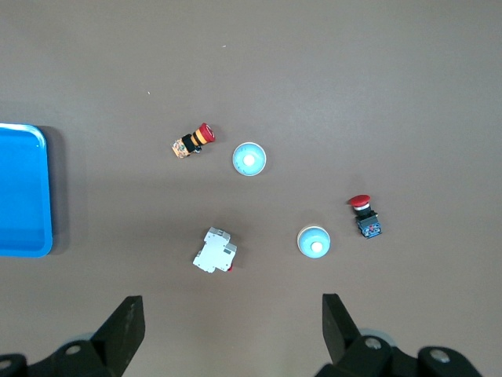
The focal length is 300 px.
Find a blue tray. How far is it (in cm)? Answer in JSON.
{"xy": [25, 200], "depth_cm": 61.6}
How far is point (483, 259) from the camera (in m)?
0.597
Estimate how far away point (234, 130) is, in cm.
58.0
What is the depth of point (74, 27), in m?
0.563
